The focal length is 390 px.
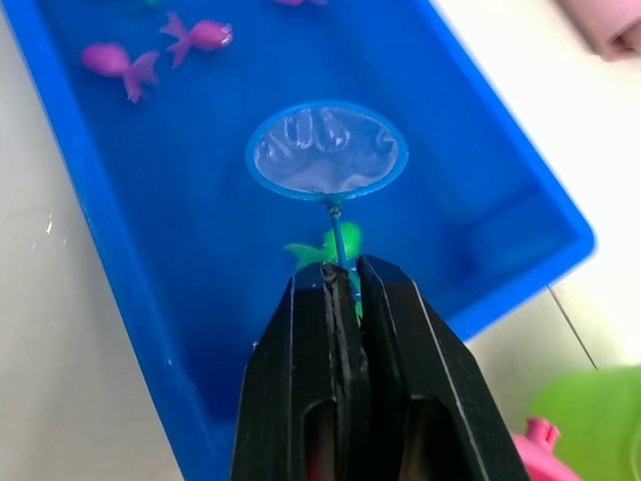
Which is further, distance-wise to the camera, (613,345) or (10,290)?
(613,345)

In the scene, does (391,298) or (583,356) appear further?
(583,356)

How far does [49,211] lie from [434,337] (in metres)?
0.199

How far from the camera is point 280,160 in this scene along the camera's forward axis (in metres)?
0.191

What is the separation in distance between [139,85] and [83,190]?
0.096m

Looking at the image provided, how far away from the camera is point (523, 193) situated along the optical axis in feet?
0.674

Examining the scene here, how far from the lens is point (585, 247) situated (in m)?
0.191

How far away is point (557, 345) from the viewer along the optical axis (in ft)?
0.867

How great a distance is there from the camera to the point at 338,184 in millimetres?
186

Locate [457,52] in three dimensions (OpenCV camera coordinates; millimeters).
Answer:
(74, -100, 211)

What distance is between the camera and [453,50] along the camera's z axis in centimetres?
21.1

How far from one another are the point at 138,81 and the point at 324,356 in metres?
0.201

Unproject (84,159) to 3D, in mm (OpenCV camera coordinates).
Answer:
(-84, -28, 138)

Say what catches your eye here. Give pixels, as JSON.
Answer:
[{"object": "net", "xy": [327, 151]}]

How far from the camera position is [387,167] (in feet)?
0.612

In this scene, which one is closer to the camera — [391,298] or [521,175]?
[391,298]

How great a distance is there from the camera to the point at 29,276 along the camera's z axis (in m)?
0.180
